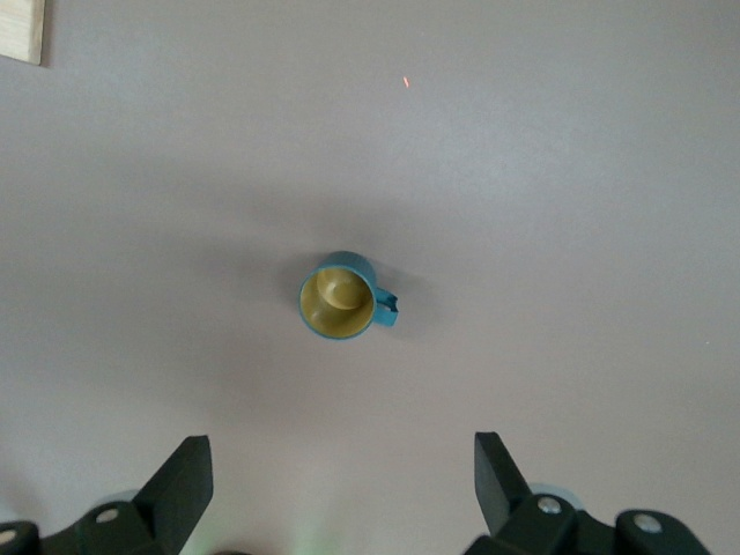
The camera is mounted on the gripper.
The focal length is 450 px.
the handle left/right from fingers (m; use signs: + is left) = -0.03
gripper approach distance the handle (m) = 0.33
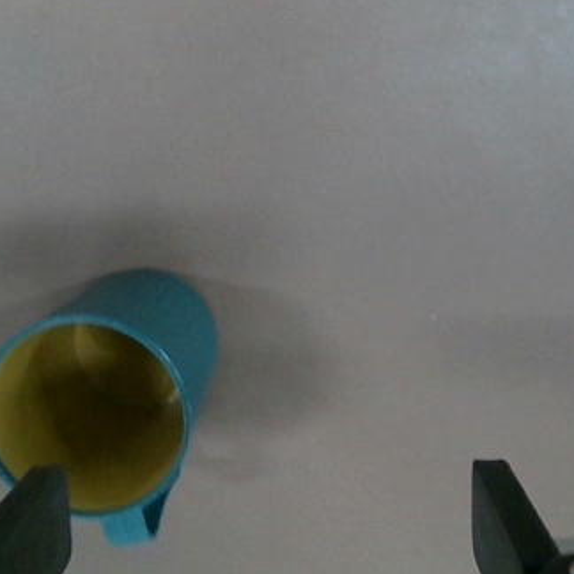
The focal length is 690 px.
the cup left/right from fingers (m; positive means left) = 0.10
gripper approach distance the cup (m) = 0.18
